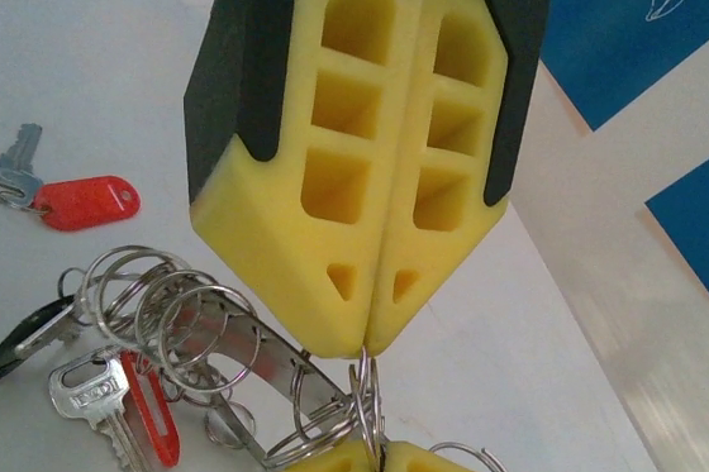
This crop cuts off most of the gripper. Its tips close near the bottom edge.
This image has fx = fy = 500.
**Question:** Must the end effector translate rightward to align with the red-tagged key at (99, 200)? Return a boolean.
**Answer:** false

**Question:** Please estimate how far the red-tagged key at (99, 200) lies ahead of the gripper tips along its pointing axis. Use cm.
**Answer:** 14.8 centimeters

